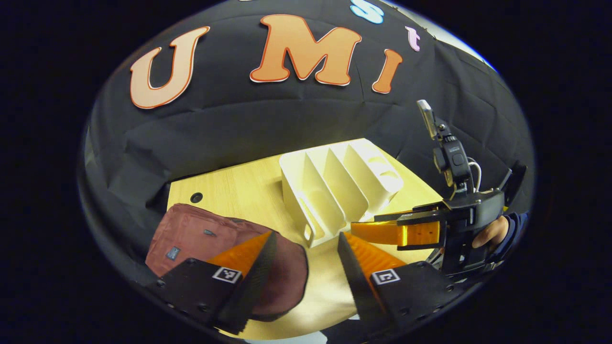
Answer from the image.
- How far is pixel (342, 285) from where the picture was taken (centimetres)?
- 30.7 centimetres.
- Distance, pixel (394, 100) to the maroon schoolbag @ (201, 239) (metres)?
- Close to 1.135 metres.
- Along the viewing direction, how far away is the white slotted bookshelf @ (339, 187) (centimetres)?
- 48.7 centimetres, roughly.
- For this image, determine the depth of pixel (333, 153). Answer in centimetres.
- I'd estimate 47.1 centimetres.
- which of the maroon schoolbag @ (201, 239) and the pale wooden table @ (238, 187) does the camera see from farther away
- The more distant is the pale wooden table.
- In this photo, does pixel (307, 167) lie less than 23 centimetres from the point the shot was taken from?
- nope
